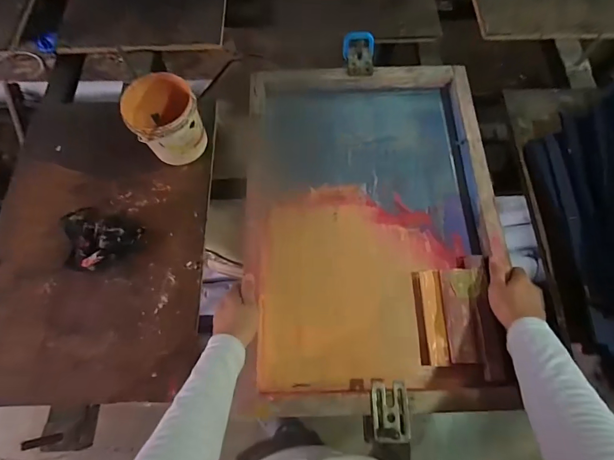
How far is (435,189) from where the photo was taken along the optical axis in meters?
0.692

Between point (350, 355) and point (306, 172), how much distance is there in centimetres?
34.7

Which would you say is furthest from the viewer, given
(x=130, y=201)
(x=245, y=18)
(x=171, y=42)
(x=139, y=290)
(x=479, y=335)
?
(x=245, y=18)

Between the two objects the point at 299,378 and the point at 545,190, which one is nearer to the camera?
the point at 299,378

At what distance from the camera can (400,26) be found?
863mm

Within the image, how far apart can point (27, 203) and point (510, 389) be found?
0.898 metres

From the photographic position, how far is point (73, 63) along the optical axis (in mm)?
972

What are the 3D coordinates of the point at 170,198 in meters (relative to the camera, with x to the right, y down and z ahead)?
(-0.268, -0.062, 0.709)

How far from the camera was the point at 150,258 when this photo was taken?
25.69 inches

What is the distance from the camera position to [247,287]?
0.582 metres

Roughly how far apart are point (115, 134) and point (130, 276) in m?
0.541

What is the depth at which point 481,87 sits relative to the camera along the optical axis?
215.6 centimetres

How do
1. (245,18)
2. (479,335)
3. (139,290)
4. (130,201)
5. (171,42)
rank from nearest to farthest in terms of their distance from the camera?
1. (479,335)
2. (139,290)
3. (130,201)
4. (171,42)
5. (245,18)

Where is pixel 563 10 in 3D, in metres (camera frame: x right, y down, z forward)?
(0.659, -0.563, 0.912)

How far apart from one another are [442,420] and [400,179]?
41.75 inches

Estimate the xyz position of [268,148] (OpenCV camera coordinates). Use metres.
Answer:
(-0.074, -0.159, 0.698)

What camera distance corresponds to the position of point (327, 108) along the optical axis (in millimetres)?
758

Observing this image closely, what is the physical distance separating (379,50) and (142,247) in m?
1.458

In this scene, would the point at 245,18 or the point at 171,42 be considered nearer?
the point at 171,42

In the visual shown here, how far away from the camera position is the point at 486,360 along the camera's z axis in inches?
21.99

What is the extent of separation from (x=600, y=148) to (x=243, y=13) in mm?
1026

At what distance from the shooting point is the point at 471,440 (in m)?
1.213

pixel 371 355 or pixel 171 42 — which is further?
pixel 171 42
